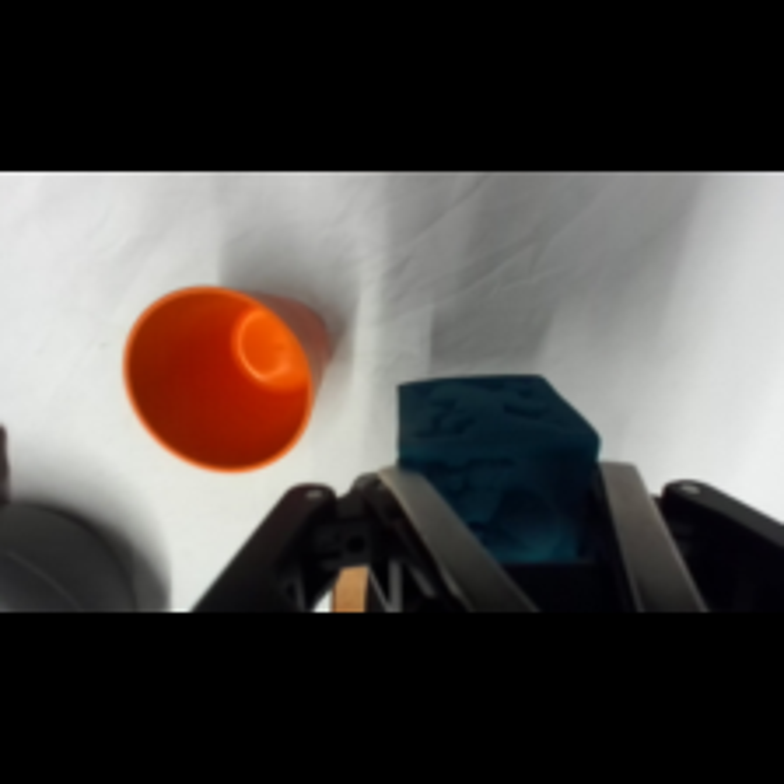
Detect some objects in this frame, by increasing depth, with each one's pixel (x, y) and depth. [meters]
1. orange cup: [225, 379]; 0.232 m
2. dark gray round object: [50, 561]; 0.235 m

